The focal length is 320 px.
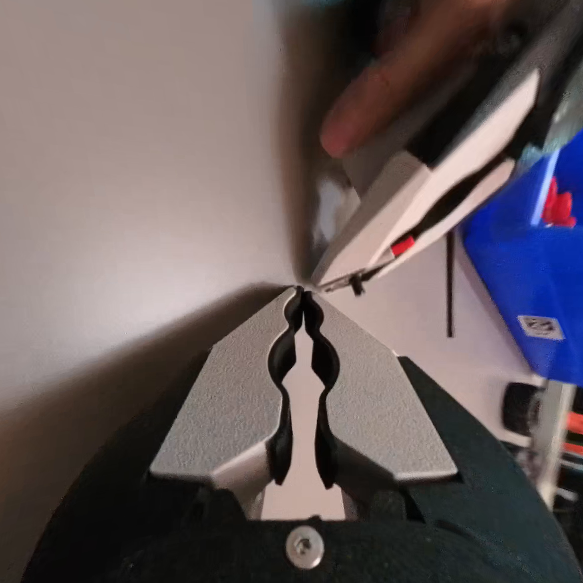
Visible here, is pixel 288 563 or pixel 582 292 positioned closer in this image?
pixel 288 563

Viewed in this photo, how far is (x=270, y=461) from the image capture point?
68 mm

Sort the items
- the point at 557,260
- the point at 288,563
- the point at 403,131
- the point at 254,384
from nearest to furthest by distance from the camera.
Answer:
the point at 288,563 → the point at 254,384 → the point at 403,131 → the point at 557,260

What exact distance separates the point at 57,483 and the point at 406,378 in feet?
0.359

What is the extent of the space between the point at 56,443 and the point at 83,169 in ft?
0.274

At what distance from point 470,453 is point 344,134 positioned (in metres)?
0.125

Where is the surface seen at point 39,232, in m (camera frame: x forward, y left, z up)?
(0.097, 0.072, 0.016)

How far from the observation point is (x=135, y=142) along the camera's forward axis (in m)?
0.114

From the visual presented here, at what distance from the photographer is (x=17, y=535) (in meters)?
0.090

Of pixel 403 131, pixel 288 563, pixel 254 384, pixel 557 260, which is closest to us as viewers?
pixel 288 563

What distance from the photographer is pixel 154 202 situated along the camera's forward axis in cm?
11.7

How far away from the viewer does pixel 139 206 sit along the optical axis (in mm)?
114

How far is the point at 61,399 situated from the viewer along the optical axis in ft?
0.323

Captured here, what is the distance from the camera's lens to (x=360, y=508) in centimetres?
6.9

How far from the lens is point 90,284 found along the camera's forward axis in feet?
0.343

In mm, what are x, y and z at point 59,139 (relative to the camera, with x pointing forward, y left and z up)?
(101, 67, 43)

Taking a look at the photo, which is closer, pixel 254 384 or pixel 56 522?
pixel 56 522

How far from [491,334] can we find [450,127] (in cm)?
25.9

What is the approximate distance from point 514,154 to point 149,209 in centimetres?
15.4

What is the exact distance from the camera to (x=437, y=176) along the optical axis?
0.117 metres

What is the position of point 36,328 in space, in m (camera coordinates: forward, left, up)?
(0.096, 0.074, -0.011)

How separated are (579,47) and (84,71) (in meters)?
0.153
